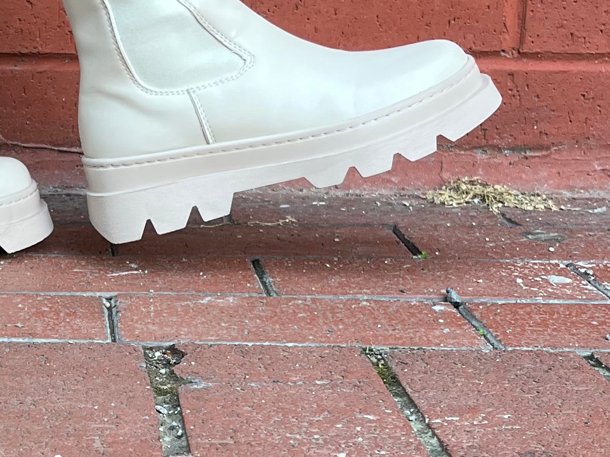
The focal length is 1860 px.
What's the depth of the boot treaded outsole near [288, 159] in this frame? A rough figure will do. 116 cm.
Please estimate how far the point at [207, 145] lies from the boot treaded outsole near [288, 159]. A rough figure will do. 5 cm.
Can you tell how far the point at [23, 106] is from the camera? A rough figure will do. 149 cm.
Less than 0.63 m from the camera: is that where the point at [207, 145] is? No.
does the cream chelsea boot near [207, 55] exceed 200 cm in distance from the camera No.
